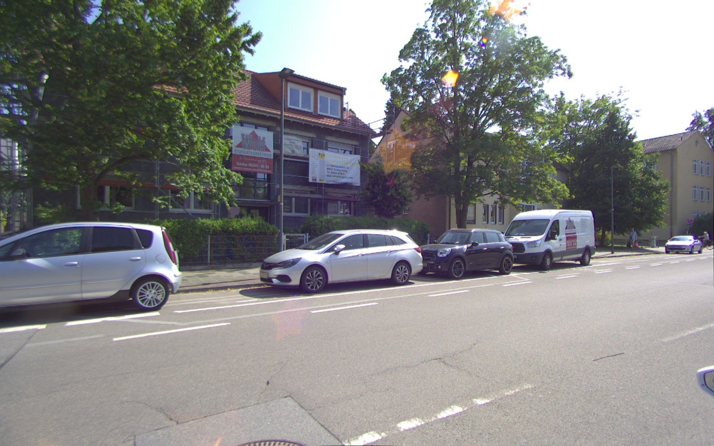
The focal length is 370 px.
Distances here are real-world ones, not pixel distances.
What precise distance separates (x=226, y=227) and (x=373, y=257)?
5.56 meters

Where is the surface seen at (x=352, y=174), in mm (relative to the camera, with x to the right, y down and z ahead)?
(-398, -2865, 21276)

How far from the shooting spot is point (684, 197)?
52035 mm

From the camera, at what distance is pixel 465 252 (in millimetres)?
11579

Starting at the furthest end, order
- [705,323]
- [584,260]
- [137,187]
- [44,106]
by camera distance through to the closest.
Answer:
[584,260] → [137,187] → [44,106] → [705,323]

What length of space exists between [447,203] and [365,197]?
1124 cm

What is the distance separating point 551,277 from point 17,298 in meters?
12.5

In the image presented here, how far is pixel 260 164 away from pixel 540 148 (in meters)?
17.0

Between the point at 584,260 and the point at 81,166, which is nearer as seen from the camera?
the point at 81,166

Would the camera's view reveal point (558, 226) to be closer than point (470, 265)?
No

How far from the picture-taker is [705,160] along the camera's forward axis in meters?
55.0

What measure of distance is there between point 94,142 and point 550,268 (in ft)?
49.0

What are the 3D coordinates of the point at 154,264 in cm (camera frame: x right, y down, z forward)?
(-370, 68, 662)

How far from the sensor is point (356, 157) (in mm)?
21408

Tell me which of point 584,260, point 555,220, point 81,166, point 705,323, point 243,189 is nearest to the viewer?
point 705,323

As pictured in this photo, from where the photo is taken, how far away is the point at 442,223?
27633 mm

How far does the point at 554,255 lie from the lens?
599 inches

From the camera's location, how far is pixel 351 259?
30.2 feet

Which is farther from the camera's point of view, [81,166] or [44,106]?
[81,166]

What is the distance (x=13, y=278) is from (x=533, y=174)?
24402mm

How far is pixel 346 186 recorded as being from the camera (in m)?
22.0

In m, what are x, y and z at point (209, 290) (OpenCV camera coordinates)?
(-3.47, 1.44, 8.47)

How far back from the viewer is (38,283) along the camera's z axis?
224 inches
